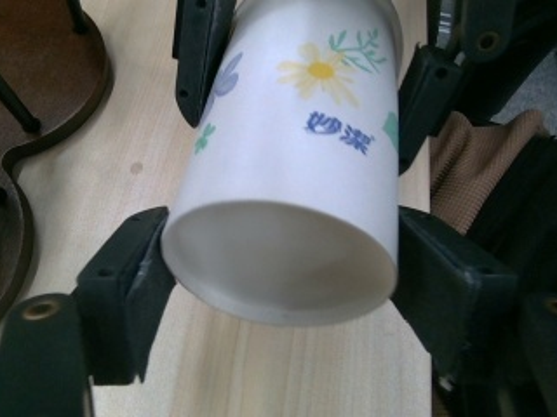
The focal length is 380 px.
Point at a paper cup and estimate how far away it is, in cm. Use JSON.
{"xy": [281, 231], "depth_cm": 7.6}
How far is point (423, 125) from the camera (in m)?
0.11
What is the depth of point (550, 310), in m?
0.06
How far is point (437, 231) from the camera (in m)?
0.08
